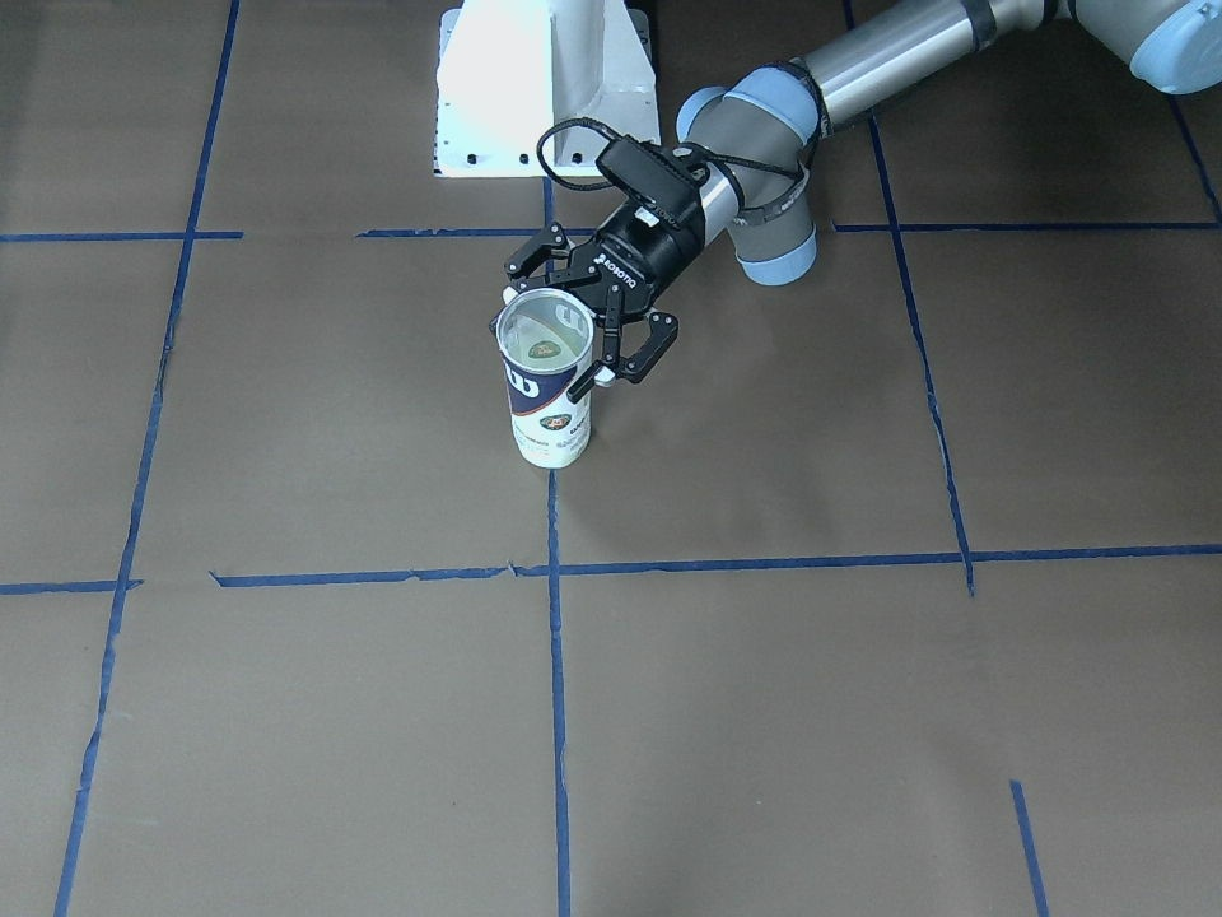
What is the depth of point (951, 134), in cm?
107.9
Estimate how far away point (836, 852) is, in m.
0.747
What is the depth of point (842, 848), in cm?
74.8
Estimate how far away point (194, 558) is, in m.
0.820
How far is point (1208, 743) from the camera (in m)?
0.794
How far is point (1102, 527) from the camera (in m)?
0.878
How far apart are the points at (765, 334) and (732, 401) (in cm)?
9.4
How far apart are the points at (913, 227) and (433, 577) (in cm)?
67.1
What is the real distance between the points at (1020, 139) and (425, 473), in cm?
82.3
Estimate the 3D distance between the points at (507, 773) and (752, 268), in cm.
51.8
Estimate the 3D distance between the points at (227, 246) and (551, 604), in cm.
54.1
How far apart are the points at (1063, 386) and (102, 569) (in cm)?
97.9
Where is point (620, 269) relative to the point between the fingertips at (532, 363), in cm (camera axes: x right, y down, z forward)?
7.1, -7.8, 0.5
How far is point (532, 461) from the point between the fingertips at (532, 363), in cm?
18.0
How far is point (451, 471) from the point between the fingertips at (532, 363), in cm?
20.7
